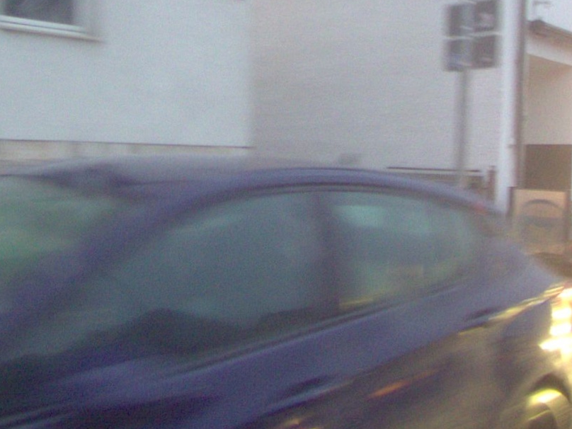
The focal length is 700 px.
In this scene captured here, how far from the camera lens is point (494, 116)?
33.1ft

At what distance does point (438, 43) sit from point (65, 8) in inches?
262

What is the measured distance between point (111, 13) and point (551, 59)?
8.44 m

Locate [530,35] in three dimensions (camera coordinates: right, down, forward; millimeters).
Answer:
(3478, -2501, 10405)

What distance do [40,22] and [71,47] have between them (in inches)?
14.0

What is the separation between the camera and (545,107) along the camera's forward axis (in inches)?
497

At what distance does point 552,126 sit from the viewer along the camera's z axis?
12267 mm

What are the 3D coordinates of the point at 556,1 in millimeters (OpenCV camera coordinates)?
(4040, -3112, 10960)

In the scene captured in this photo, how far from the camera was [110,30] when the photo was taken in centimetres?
554

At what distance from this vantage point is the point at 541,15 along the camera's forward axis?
1024cm

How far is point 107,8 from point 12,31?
2.72ft

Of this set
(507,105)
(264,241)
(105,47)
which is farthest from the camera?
(507,105)

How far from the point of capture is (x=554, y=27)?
34.8 feet

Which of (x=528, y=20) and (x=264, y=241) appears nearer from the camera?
(x=264, y=241)

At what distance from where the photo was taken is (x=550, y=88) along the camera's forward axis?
495 inches

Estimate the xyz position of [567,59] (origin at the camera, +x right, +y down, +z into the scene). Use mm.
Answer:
(4418, -2388, 11571)

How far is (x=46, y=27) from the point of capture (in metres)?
5.37

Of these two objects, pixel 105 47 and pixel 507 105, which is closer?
pixel 105 47

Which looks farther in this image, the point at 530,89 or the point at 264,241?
the point at 530,89

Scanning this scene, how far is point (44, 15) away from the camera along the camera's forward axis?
17.7 feet

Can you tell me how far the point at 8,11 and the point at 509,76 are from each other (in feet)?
23.2

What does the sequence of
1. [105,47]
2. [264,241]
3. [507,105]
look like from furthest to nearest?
[507,105] → [105,47] → [264,241]

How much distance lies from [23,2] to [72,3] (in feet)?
1.49
